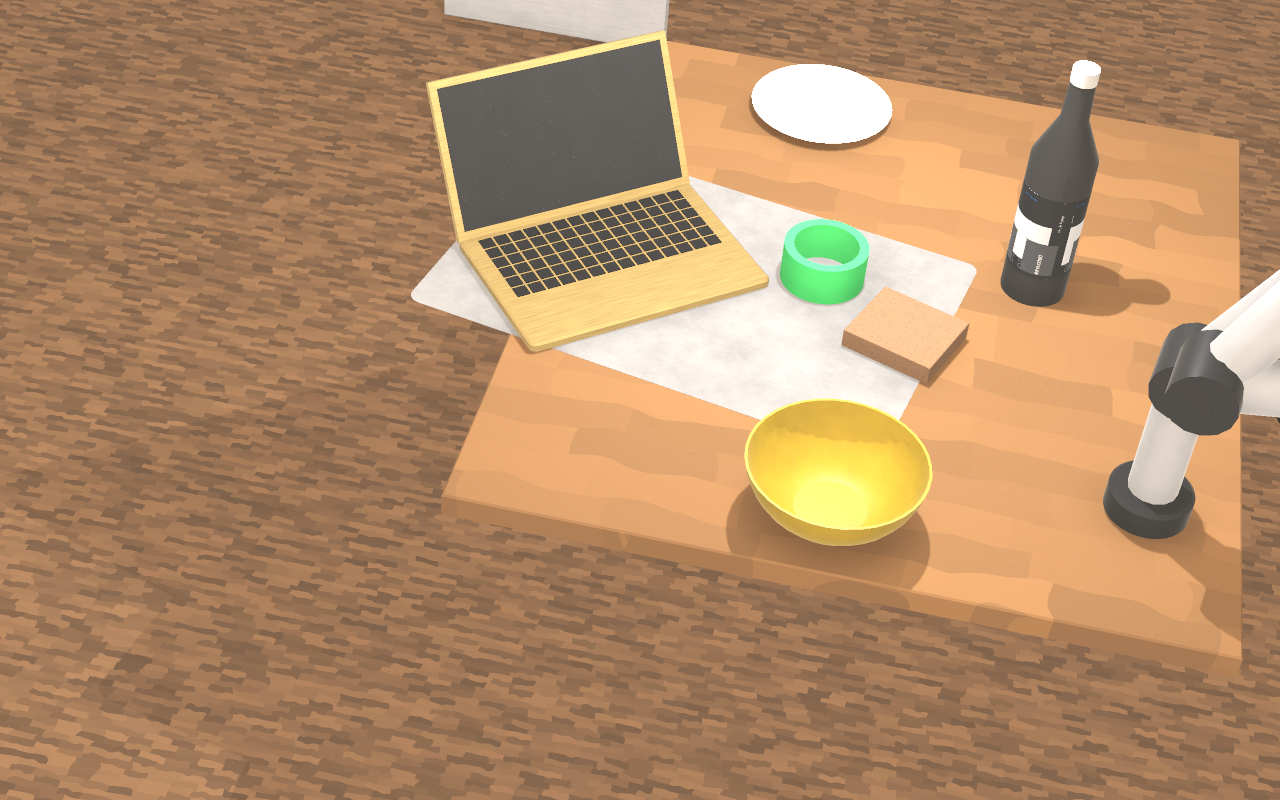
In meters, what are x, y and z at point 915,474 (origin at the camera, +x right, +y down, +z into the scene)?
(0.280, 0.076, 2.031)

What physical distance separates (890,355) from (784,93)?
536mm

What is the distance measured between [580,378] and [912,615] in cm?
84.8

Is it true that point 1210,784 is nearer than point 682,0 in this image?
Yes

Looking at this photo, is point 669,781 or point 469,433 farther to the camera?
point 669,781

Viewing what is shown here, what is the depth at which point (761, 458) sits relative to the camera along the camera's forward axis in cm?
204.5

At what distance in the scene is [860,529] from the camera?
76.12 inches

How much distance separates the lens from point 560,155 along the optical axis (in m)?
2.353

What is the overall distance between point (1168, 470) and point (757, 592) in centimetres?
92.6

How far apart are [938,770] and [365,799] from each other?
744 mm

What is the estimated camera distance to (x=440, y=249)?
132.36 inches

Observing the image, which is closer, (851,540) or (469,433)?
(851,540)

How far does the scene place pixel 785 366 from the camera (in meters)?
2.209

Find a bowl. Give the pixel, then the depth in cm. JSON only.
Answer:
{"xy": [837, 470], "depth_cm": 208.1}

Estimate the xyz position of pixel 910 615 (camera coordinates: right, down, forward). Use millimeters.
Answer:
(381, 304, 2815)

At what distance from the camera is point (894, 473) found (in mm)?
2056

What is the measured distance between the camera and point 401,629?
2.737 m

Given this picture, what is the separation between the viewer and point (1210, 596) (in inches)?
78.39
